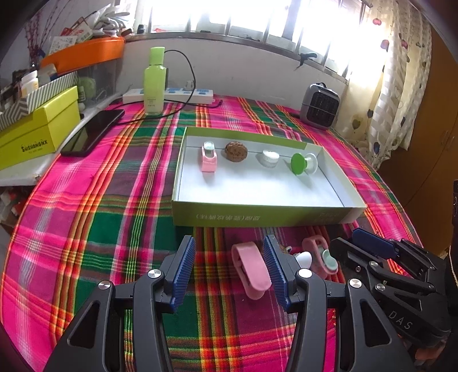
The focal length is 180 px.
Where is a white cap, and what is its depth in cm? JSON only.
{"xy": [269, 158], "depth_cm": 24.6}
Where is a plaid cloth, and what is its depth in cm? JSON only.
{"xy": [96, 220], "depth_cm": 14.8}
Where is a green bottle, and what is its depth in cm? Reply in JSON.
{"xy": [155, 74], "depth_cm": 27.1}
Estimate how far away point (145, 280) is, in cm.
7.1
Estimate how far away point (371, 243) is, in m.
0.13
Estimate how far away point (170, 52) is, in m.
0.44
